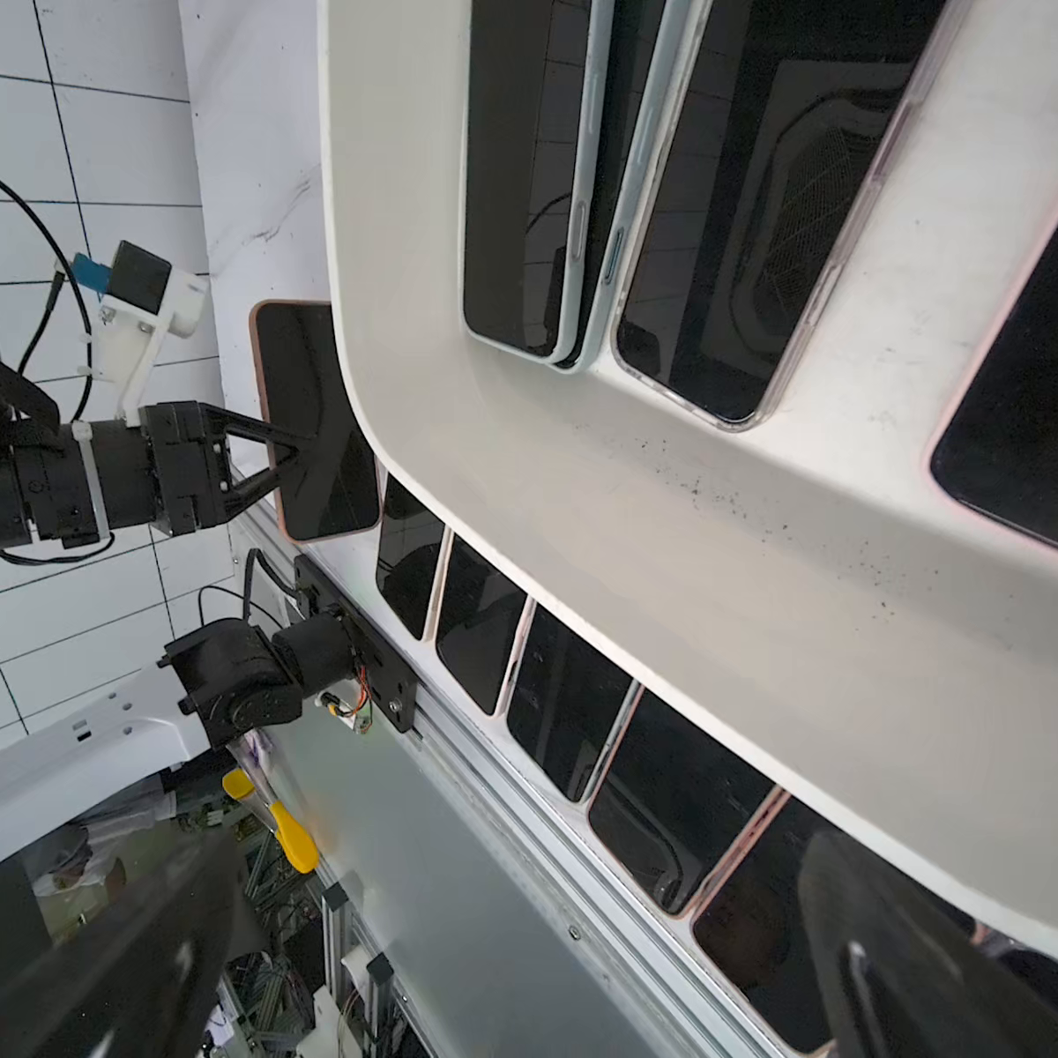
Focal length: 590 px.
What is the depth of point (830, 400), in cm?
20.9
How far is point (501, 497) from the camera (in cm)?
26.9
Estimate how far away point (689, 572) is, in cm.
23.6
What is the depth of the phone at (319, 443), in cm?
36.7
